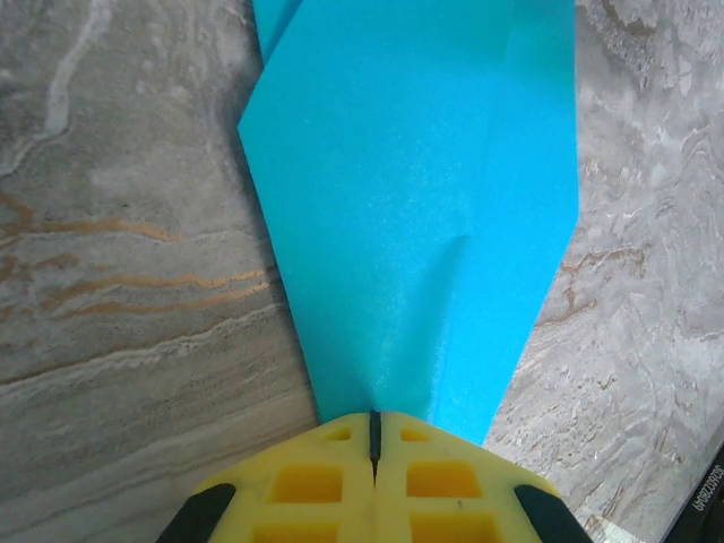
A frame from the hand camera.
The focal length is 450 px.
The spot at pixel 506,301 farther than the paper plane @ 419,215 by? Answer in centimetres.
approximately 2.6 cm
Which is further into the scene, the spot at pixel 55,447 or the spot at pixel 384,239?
the spot at pixel 384,239
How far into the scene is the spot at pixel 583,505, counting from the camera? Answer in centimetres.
approximately 17.7 cm
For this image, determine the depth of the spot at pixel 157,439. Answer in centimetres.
approximately 6.9 cm
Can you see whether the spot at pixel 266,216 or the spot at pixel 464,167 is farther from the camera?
the spot at pixel 464,167
